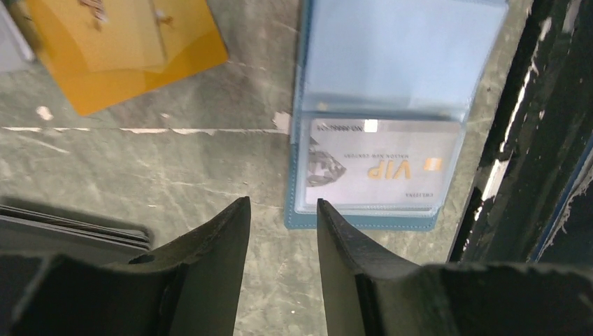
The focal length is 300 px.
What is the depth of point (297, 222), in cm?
20.2
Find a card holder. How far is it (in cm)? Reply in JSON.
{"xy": [394, 54], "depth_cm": 15.2}
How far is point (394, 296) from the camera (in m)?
0.043
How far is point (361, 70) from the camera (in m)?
0.155
